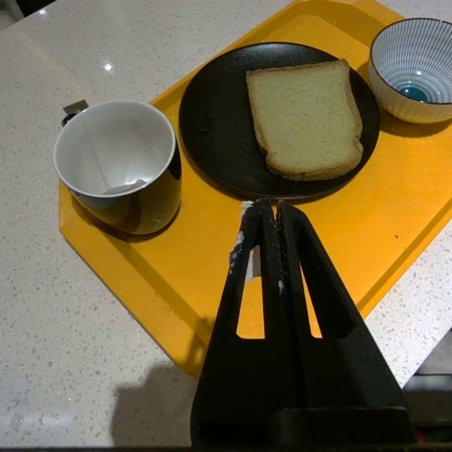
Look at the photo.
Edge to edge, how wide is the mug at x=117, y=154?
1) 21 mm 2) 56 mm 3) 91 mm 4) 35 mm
3
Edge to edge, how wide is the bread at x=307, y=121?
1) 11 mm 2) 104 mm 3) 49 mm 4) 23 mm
2
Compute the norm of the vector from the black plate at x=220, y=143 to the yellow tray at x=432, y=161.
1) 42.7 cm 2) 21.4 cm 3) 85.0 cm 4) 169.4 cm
2
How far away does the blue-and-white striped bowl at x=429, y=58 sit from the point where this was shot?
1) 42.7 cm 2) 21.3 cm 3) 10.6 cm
1
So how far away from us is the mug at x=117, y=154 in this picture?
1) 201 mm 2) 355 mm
2
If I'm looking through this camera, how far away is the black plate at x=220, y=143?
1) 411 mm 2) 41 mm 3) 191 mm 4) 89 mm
1
